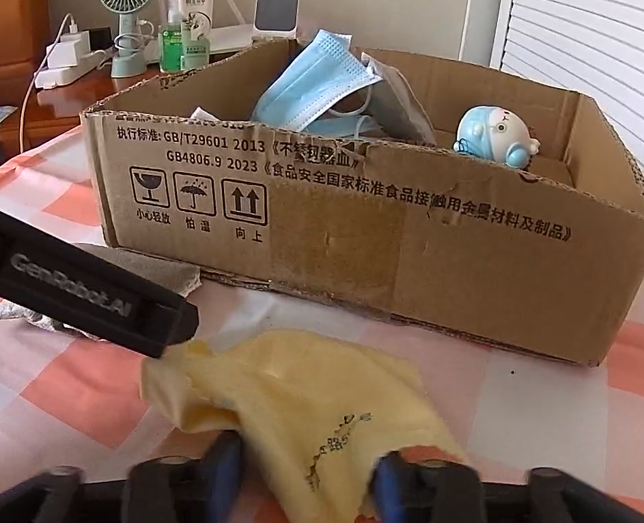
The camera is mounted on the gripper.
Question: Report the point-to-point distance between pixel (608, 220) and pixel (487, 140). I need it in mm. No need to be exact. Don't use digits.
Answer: one hundred fifty-eight millimetres

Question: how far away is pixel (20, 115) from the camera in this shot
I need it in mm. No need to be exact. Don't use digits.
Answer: six hundred thirty-two millimetres

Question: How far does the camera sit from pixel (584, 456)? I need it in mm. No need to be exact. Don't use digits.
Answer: one hundred sixty-three millimetres

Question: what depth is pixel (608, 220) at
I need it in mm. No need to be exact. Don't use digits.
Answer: one hundred sixty-one millimetres

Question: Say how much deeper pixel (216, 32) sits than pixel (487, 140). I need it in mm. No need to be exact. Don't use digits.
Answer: five hundred fifty-two millimetres

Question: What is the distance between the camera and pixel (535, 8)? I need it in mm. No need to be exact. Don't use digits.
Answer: seven hundred forty-two millimetres

